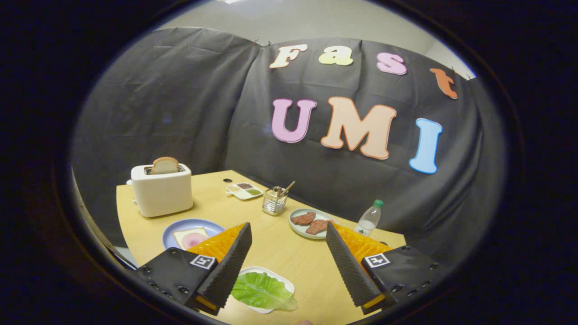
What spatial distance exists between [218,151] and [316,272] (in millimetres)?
1094

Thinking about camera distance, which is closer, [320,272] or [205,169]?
[320,272]

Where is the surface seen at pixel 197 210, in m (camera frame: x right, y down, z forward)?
(-0.386, 0.195, 0.481)

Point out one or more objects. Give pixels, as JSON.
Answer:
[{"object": "plain grey-white ceiling", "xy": [316, 22]}]

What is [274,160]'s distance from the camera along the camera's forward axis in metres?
0.94

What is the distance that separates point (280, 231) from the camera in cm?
50.4

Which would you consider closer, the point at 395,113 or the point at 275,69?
the point at 395,113

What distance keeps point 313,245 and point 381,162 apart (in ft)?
1.79

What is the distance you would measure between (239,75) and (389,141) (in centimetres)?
121.1

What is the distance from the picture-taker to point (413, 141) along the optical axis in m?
0.55

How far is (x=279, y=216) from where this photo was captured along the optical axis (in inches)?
23.56

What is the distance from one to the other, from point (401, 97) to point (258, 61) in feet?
3.60

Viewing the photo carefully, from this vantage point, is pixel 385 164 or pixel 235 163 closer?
pixel 385 164

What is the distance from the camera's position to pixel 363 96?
63.7cm

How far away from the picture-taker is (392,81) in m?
0.54

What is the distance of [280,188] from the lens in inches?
20.91

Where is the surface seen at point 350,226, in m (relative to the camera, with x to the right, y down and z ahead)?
(0.271, 0.318, 0.615)

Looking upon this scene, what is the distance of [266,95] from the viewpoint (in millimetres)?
903
